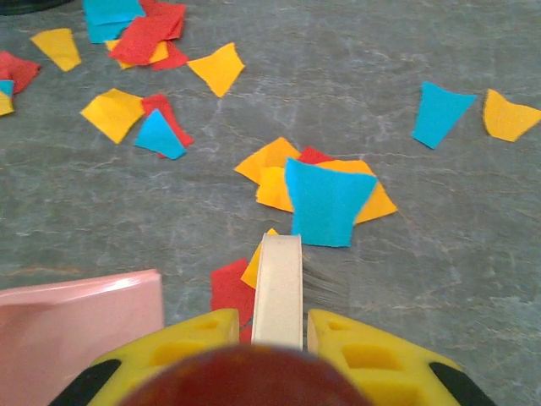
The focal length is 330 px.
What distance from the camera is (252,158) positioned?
27.8 cm

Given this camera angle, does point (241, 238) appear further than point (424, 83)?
No

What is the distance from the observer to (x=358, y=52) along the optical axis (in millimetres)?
324

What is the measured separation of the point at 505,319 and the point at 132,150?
314 millimetres

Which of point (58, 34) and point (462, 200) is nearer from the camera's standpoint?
point (462, 200)

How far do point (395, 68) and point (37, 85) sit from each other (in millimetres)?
347

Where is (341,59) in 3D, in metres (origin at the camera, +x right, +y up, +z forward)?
(0.066, 0.137, 0.321)

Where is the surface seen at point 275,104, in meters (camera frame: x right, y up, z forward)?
(0.002, 0.087, 0.301)

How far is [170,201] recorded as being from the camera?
0.871ft

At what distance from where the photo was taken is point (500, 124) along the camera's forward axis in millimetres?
285

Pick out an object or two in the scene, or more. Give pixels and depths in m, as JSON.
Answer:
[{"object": "brush", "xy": [279, 275], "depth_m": 0.162}]

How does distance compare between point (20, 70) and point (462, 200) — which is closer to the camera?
point (462, 200)

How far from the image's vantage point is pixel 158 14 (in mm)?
349

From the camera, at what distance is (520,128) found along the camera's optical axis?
0.925 ft

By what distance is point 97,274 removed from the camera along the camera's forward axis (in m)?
0.244

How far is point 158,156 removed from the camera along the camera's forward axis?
283mm

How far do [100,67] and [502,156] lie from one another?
380 mm

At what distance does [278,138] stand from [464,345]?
0.675 feet
